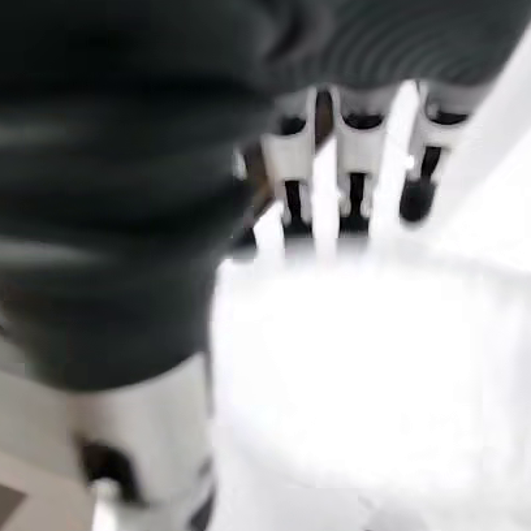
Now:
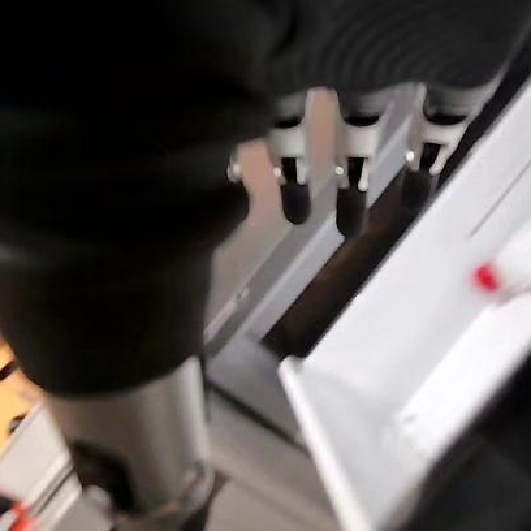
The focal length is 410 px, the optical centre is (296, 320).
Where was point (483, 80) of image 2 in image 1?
on the gripper
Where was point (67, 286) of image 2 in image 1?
on the gripper
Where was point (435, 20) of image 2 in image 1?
on the gripper
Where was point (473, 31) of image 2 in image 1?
on the gripper
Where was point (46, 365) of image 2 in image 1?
on the gripper
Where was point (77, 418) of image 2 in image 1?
on the gripper
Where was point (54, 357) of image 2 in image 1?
on the gripper
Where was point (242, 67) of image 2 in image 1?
on the gripper
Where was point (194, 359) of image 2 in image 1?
on the gripper
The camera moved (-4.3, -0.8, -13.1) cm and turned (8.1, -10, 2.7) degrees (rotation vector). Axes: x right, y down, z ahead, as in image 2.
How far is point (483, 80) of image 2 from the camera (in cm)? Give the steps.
Same point in image 1: it moves with the camera, so can't triangulate
Estimated depth ≈ 8.6 cm
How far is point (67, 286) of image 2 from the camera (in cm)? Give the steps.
Same point in image 1: it moves with the camera, so can't triangulate
Estimated depth ≈ 5.4 cm
